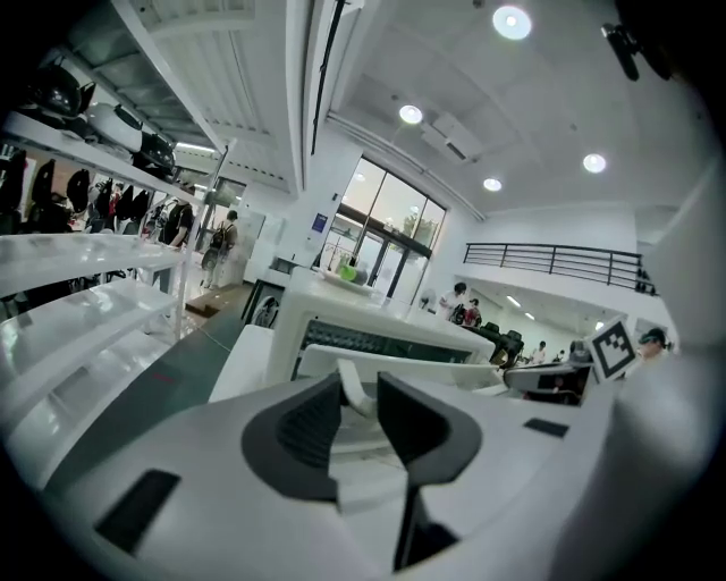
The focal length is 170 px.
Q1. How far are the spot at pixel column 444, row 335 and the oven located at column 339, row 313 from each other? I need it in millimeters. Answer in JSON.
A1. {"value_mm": 167}

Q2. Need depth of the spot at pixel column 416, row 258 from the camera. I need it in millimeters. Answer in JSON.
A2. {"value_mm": 5611}

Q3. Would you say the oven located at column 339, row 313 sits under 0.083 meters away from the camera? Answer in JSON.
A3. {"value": false}

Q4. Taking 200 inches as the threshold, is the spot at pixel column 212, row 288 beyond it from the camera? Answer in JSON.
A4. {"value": false}

